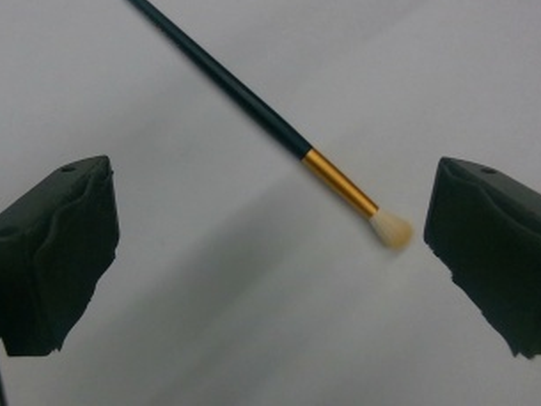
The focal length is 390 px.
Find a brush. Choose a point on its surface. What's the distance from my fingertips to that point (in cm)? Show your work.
Where the fingertips would meet: pixel (281, 200), depth ≈ 11.2 cm
Brush: pixel (391, 227), depth ≈ 15.3 cm
Ahead = object depth - fingertip depth = 15.3 - 11.2 = 4.1 cm
Right of the fingertips ≈ 4.8 cm
Down from the fingertips ≈ 1.2 cm
Straight-line distance = √(ahead² + right² + down²) = √(4.1² + 4.8² + 1.2²) = 6.4 cm
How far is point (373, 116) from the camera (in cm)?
16.3
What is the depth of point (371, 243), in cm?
15.4
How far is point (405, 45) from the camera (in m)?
0.169
